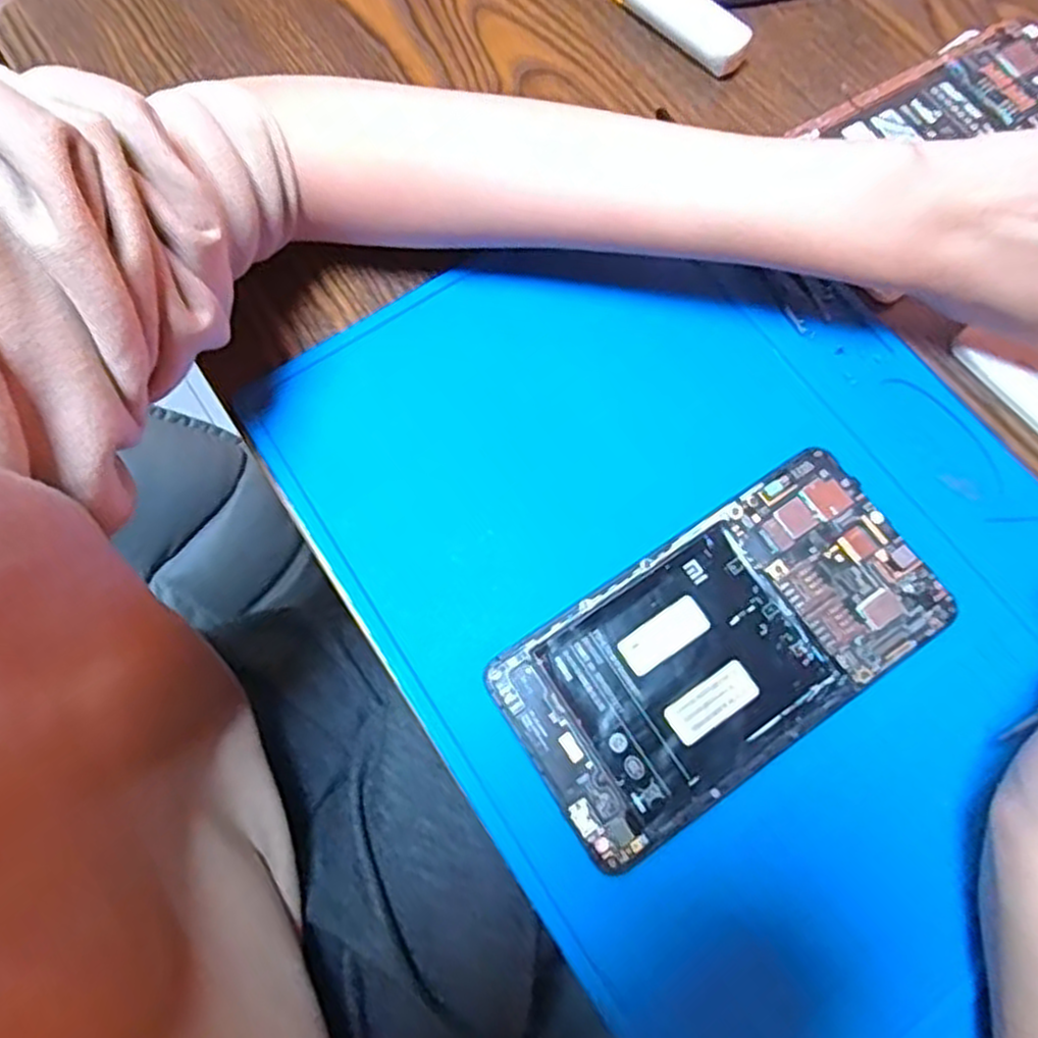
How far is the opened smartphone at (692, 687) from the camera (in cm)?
26.1
